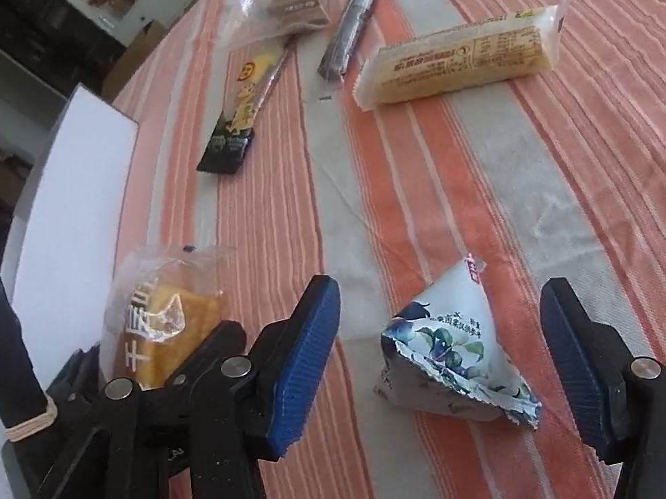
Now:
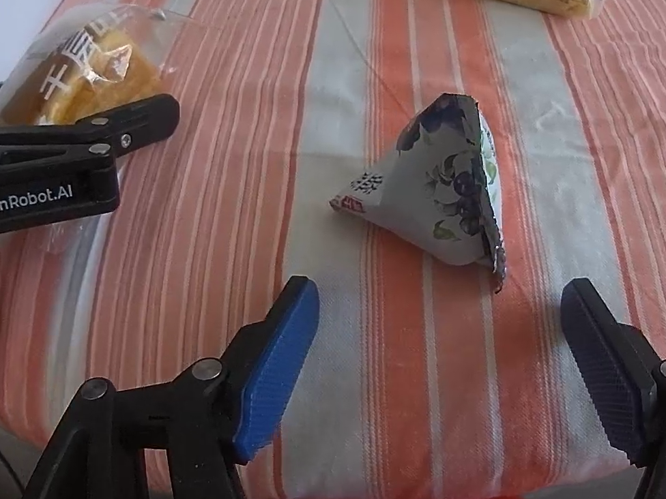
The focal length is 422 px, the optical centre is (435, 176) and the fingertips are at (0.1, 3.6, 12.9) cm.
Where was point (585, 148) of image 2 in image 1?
[593, 238]
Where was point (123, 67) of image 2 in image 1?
[179, 319]
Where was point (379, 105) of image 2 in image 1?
[389, 270]
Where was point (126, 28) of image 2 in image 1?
[168, 277]
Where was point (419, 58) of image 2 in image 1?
[408, 202]
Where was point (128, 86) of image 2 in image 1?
[194, 324]
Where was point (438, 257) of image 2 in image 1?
[477, 419]
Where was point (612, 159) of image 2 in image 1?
[625, 237]
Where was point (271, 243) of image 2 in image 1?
[348, 428]
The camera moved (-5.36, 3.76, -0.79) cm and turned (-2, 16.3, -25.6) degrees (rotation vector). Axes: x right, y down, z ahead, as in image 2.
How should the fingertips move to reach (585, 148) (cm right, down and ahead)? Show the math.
Match in image 1: (593, 238)
Lens distortion: small
Without the rotation = (593, 238) rotated by (2, -16.3, 25.6) degrees = (433, 254)
Disparity in x = 433 - 585 = -152 px
Pixels from centre = 433 - 435 = -2 px
Depth = (focal length * move right - pixels from centre * move ahead) / disparity = (422 * (-5.36) - (-2) * (-0.79)) / (-152) = (-2261.92 - 1.58) / (-152) = -2263.5 / (-152) = 14.9 cm
Right of the camera ≈ 5.6 cm
Down from the camera ≈ -1.0 cm
Offset = (right, down, depth) - fingertips = (5.6, -1.0, 14.9) - (0.1, 3.6, 12.9) = (5.5, -4.6, 2.0) cm
Between the fingers? no
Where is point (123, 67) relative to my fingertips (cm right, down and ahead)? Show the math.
Match in image 1: (179, 319)
Lens distortion: significant, but it mostly cancels in the depth
Without the rotation = (179, 319) rotated by (2, -16.3, 25.6) degrees = (-69, 152)
Disparity in x = -69 - 123 = -192 px
Pixels from centre = -69 - 435 = -504 px
Depth = (focal length * move right - pixels from centre * move ahead) / disparity = (422 * (-5.36) - (-504) * (-0.79)) / (-192) = (-2261.92 - 398.16) / (-192) = -2660.08 / (-192) = 13.9 cm
Right of the camera ≈ -13.3 cm
Down from the camera ≈ -4.6 cm
Offset = (right, down, depth) - fingertips = (-13.3, -4.6, 13.9) - (0.1, 3.6, 12.9) = (-13.4, -8.2, 1.0) cm
Between the fingers? no
